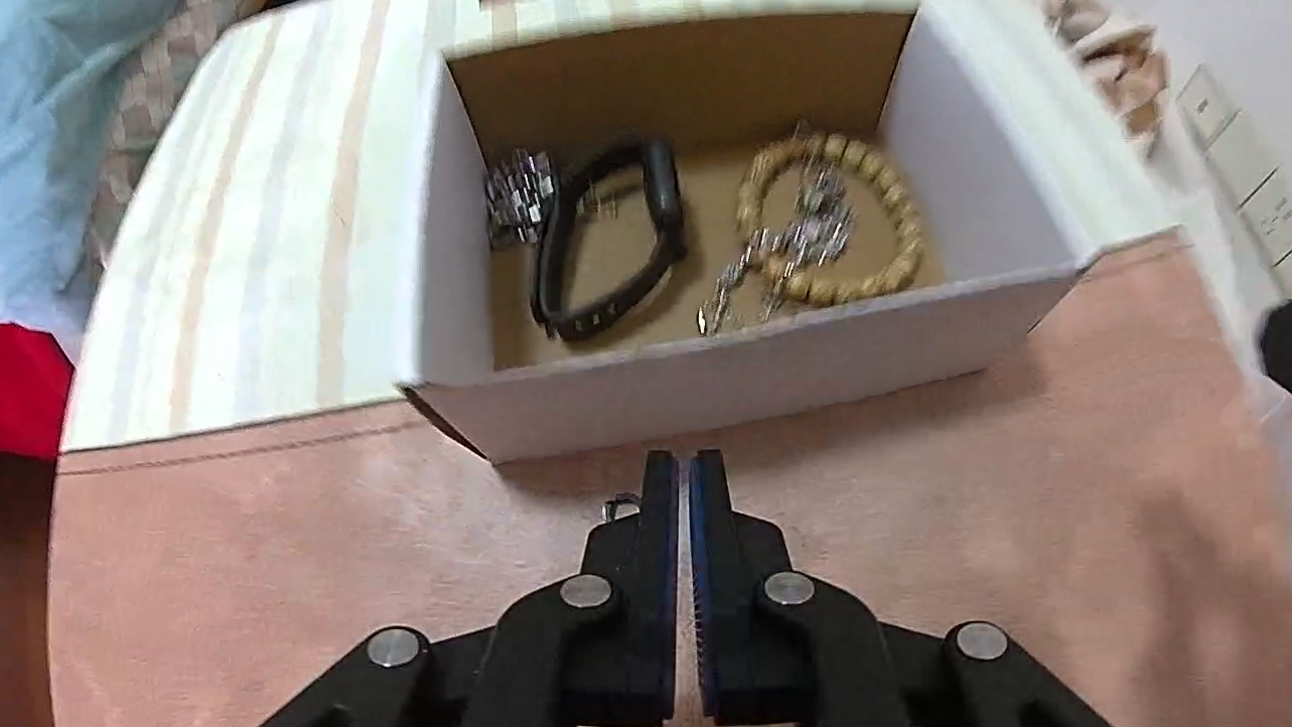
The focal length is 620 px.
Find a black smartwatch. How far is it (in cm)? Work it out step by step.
Location: (574, 324)
Edge pixels: (537, 248), (684, 232)
Size in pixels = √((684 - 537)² + (248 - 232)²) = 148 px
Physical size ≈ 5.0 cm
Depth = focal length · physical size / size in pixels = 620 · 5.0 / 148 = 20.9 cm
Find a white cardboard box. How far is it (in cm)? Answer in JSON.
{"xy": [1022, 174], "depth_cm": 16.4}
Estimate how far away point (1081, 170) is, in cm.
25.3
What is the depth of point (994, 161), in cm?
17.8
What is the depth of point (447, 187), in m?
0.17
